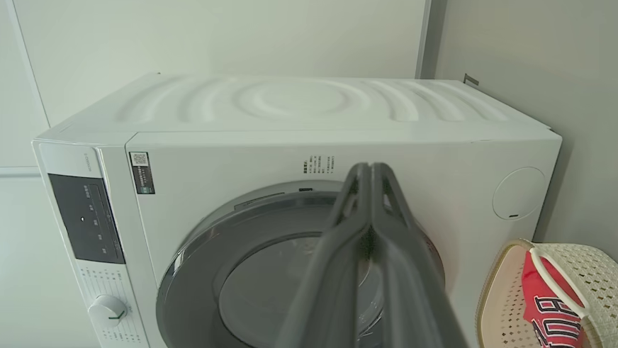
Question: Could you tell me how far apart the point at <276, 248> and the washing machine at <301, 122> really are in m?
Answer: It's about 0.201 meters.

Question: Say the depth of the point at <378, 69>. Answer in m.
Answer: 1.034 meters or so.

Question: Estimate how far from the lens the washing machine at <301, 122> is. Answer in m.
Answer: It's 0.558 meters away.

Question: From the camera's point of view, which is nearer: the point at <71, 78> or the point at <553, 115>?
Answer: The nearer one is the point at <553, 115>.

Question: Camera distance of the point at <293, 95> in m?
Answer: That's 0.699 meters.

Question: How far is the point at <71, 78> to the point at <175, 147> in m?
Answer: ~0.723 meters

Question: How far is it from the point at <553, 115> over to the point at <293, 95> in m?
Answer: My estimate is 0.495 meters.

